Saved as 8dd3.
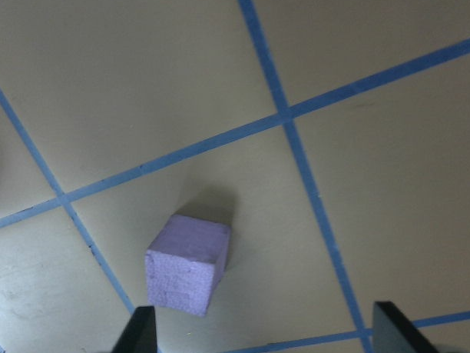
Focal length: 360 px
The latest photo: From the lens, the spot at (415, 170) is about 283 millimetres away.
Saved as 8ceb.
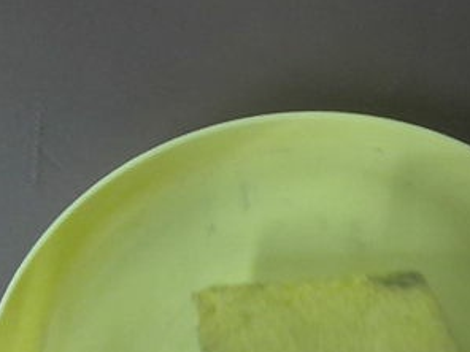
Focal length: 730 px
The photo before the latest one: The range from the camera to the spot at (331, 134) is 283 millimetres.
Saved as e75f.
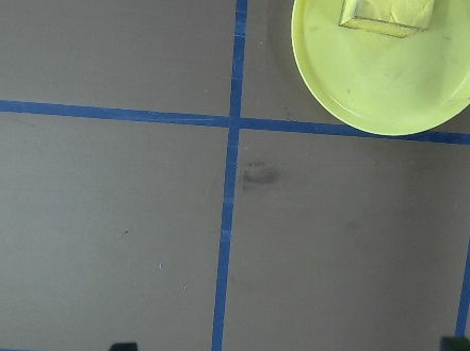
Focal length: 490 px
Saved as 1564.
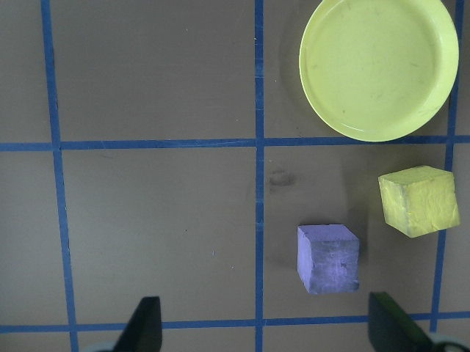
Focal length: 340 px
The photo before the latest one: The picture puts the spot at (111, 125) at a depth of 447 millimetres.
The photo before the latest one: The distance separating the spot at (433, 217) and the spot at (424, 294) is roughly 78 millimetres.
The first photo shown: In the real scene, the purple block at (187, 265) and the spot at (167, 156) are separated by 97 millimetres, point to point.
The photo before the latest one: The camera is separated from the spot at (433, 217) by 462 millimetres.
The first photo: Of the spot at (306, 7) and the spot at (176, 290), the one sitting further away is the spot at (176, 290).
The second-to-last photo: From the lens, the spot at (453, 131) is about 448 millimetres away.
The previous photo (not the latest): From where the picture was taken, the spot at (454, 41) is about 433 millimetres away.
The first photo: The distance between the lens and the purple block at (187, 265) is 283 millimetres.
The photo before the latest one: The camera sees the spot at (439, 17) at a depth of 429 millimetres.
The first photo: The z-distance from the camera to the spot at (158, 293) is 299 millimetres.
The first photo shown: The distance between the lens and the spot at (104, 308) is 406 millimetres.
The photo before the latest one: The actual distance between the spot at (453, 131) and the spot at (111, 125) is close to 313 millimetres.
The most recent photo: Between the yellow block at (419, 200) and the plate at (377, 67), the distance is 162 millimetres.
